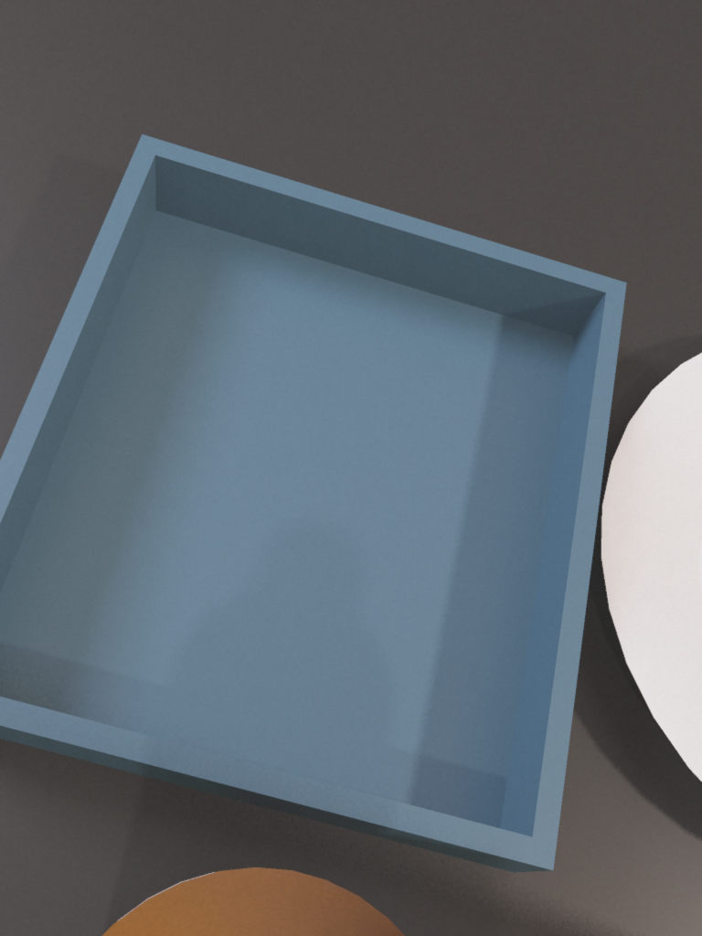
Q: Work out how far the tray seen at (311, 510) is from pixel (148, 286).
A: 9.7 centimetres.
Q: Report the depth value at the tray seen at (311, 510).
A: 30.5 centimetres.
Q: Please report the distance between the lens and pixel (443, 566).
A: 30.5 centimetres.
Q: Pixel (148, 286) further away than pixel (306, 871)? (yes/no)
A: Yes.
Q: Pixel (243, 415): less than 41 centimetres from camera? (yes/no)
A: Yes.
